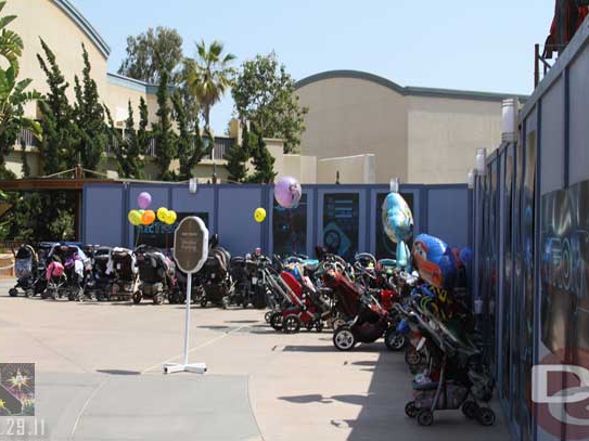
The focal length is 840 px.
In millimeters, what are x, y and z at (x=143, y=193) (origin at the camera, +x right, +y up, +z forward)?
(-4341, 781, 24334)

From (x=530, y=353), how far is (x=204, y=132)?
36.4 metres

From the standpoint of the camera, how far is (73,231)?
36268 millimetres

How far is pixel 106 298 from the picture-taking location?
70.6 feet

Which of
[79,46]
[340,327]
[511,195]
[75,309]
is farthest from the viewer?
[79,46]

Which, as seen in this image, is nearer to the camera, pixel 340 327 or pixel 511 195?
pixel 511 195

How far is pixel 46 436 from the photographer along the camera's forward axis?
7405mm

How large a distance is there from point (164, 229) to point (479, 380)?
17.0 m

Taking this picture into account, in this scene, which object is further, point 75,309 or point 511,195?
point 75,309

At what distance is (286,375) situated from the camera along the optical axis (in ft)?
35.4

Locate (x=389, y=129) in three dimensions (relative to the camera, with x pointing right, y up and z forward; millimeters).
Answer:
(5352, 5109, 47269)

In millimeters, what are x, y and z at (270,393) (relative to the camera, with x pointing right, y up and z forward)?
(-269, -1959, 9526)

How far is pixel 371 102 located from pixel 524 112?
42.3 m

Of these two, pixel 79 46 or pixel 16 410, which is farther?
pixel 79 46

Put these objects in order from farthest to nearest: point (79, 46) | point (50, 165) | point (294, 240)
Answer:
1. point (79, 46)
2. point (50, 165)
3. point (294, 240)

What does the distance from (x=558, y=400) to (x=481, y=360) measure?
4.21 metres

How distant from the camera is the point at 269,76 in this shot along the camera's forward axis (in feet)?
158

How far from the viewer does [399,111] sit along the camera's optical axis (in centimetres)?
4655

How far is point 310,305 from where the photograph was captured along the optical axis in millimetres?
15193

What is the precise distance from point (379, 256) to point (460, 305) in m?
13.0

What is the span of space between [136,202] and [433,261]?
51.1 feet

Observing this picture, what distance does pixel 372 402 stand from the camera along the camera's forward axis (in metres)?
9.17

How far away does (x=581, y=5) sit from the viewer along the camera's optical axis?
9146 mm
